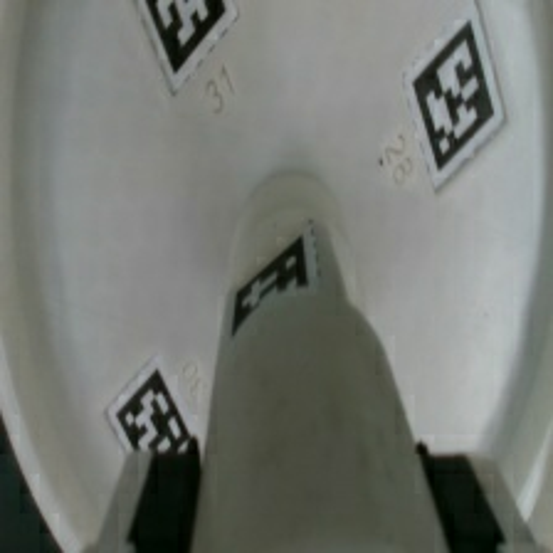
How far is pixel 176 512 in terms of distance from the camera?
0.073m

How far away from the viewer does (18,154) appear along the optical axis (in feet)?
0.411

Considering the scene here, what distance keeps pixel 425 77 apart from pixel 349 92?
24mm

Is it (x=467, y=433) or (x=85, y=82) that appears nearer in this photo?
(x=85, y=82)

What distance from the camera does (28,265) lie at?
5.24 inches

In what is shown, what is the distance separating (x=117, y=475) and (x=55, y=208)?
0.202 feet

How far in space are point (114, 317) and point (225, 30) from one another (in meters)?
0.069

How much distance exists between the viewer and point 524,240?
0.135 metres

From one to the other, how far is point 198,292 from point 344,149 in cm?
5.8

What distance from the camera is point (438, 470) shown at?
0.257 ft

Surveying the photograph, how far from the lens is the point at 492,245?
13.5cm

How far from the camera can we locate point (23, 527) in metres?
0.163

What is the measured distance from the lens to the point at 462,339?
0.466 feet

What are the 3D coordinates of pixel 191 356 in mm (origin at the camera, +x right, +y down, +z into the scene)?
(-33, 18, 143)

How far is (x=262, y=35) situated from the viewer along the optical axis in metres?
0.121

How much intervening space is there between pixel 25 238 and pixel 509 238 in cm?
16.4

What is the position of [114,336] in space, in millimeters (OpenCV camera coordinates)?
(-60, 13, 141)

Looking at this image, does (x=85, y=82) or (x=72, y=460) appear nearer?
(x=85, y=82)

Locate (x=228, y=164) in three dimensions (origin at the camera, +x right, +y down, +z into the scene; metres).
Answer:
(-0.017, -0.020, 0.129)

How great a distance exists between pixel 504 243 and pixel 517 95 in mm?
28

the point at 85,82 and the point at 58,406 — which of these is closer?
the point at 85,82
